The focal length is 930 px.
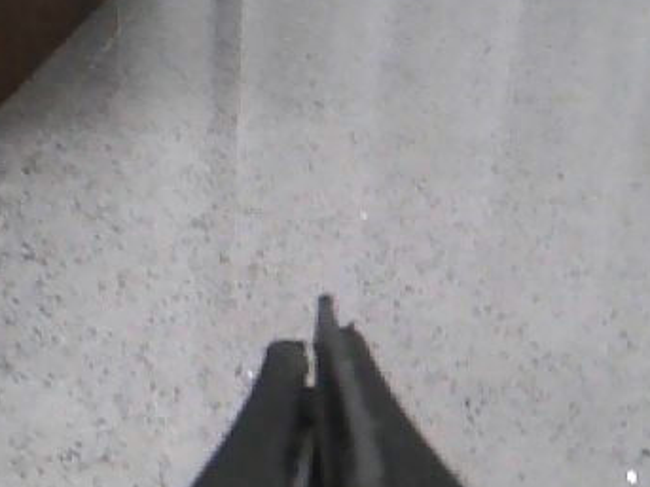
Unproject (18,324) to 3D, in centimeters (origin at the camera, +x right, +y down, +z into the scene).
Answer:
(-9.8, 2.6, 30.1)

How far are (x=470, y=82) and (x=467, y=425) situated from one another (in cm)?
27.2

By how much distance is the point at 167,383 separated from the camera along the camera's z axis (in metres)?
0.28

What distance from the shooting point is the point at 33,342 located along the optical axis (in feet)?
0.97

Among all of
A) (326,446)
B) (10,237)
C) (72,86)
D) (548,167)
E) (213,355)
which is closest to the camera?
(326,446)

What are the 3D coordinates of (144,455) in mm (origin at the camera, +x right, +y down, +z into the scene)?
(-49, 57, 260)

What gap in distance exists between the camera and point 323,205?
1.253 feet

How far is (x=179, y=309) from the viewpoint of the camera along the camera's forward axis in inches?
12.41

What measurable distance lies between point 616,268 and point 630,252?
0.01 meters

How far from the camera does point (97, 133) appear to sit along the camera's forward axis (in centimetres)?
41.9

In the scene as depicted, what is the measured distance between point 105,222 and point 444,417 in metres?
0.15

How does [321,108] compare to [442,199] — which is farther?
[321,108]

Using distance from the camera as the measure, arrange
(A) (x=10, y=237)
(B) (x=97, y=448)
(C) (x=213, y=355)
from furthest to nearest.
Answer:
(A) (x=10, y=237) > (C) (x=213, y=355) > (B) (x=97, y=448)

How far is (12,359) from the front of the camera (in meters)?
0.29

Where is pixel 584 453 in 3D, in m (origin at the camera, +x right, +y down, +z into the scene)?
(0.073, 0.059, 0.275)

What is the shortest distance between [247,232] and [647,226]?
164mm

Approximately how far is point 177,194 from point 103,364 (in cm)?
10.7

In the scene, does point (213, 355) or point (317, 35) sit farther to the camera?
point (317, 35)

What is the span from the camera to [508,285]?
34.4 cm

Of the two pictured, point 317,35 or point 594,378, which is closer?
point 594,378

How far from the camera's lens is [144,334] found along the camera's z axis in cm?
30.2

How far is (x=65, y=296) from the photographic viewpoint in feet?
1.04

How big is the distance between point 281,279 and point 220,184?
7.2 centimetres
